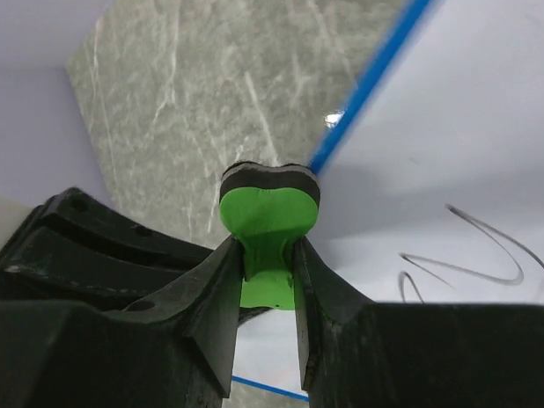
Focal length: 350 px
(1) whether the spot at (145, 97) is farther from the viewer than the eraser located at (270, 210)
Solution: yes
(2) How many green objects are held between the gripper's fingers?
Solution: There is one green object held between the gripper's fingers.
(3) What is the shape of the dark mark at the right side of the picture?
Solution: A zigzag squiggle
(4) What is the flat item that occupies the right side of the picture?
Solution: A whiteboard with blue edging
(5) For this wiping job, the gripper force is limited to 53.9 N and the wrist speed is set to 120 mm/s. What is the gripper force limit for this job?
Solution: 53.9 N
